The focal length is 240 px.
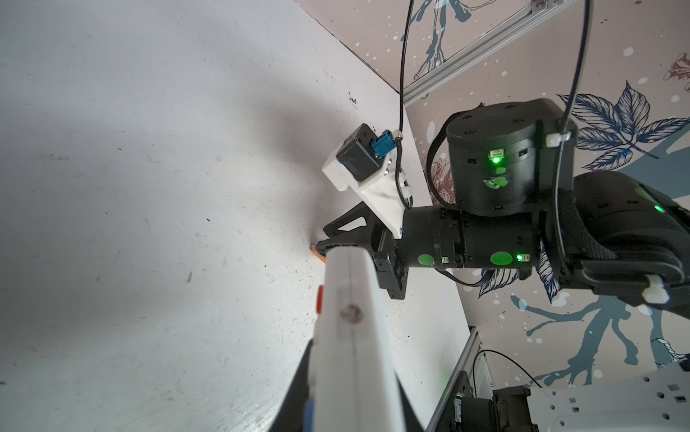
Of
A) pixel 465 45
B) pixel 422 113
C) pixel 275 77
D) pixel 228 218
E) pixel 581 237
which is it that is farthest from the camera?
pixel 422 113

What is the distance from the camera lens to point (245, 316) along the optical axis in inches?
8.43

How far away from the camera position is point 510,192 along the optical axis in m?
0.162

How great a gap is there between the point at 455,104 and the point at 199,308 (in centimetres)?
82.2

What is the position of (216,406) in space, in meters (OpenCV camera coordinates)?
(-0.094, 0.136, 0.180)

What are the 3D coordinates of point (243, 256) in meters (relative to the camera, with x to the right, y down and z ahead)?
(-0.094, 0.040, 0.228)

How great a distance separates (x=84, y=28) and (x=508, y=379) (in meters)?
0.996

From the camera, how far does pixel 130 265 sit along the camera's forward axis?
16.5 centimetres

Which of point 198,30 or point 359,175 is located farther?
point 198,30

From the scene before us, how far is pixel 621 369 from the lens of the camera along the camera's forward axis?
1.777ft

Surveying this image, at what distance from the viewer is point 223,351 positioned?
0.635 ft

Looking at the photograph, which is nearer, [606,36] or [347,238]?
[347,238]

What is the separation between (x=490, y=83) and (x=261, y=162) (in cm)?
72.4

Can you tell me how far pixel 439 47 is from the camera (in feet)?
2.268

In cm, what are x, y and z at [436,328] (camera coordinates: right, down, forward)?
(19.8, 23.4, 51.5)

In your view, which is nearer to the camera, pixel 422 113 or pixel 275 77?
pixel 275 77

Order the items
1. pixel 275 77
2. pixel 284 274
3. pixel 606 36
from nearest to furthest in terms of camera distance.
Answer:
pixel 284 274 < pixel 275 77 < pixel 606 36

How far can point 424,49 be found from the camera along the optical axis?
2.253ft

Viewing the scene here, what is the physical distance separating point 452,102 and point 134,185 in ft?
2.688

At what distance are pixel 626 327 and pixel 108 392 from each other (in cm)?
86.9

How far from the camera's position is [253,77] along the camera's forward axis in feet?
0.998

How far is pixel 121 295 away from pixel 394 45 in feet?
2.399

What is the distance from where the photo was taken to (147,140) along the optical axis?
0.636 feet
